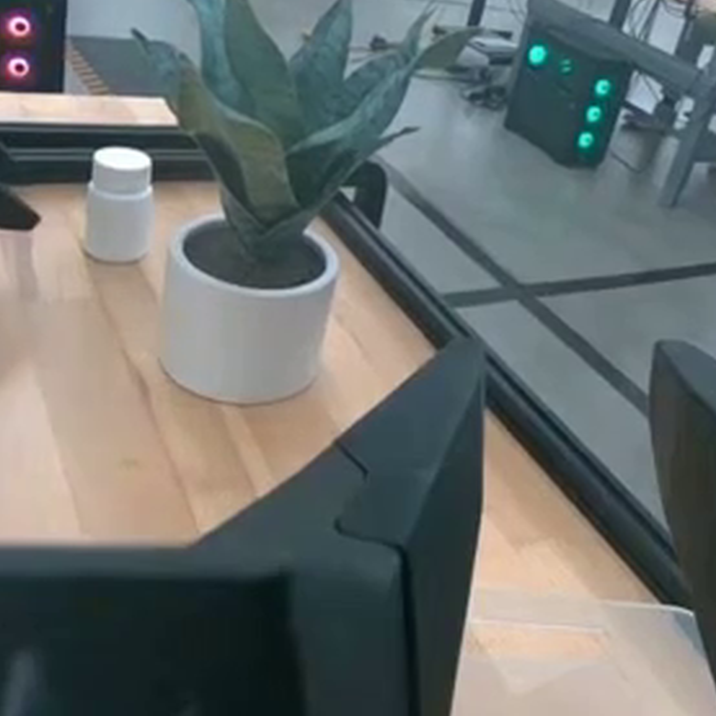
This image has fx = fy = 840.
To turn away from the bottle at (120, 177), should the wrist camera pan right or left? right
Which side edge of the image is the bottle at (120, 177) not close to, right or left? right
